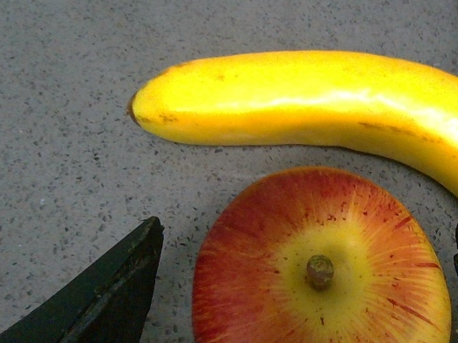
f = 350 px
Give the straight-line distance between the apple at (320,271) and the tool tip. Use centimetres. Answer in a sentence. The straight-line distance between the gripper tips and the apple at (320,271) is 2.3 cm.
